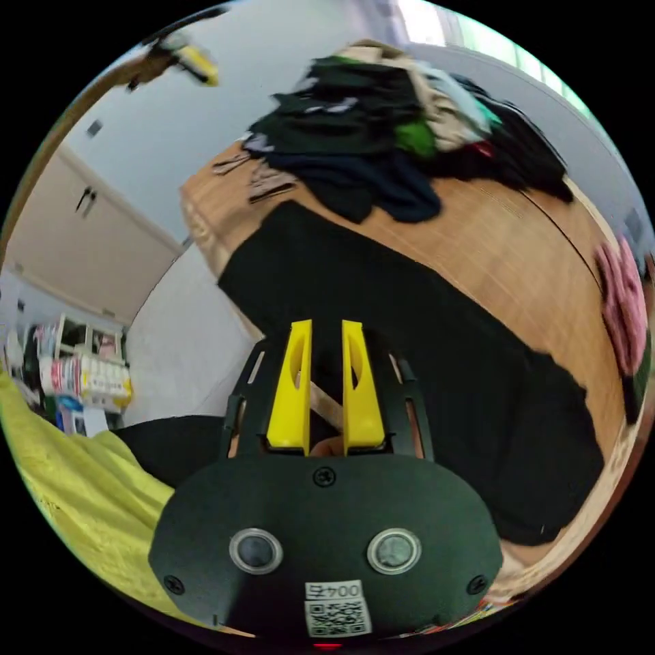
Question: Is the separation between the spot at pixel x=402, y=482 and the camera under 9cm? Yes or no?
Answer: yes

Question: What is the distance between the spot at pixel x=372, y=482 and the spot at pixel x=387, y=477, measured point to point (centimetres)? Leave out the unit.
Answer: 0.4

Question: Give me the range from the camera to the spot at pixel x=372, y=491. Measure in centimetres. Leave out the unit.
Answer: 4.0

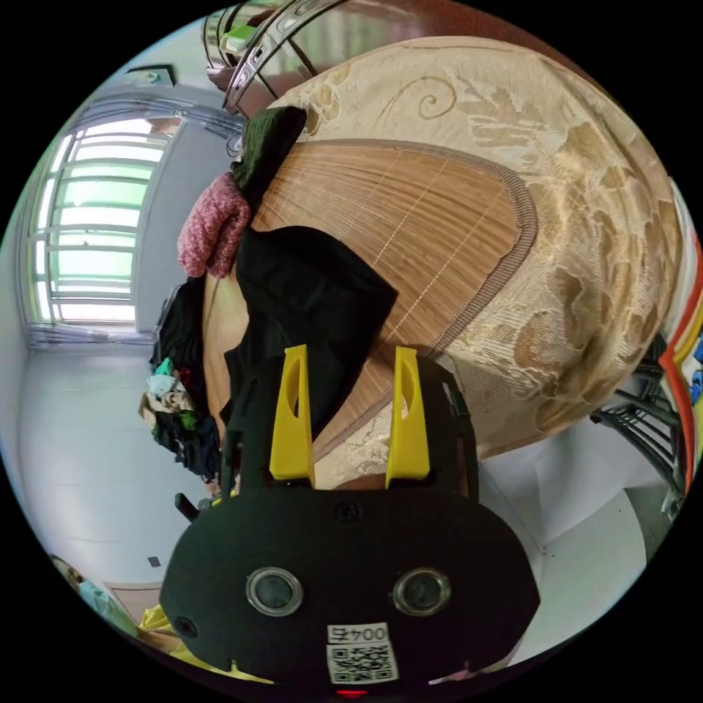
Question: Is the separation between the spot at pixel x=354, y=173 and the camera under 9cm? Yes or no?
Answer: no

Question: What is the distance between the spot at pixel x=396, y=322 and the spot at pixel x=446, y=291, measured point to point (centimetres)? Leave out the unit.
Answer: 5.5

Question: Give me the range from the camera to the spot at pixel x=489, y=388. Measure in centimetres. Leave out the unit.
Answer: 13.9

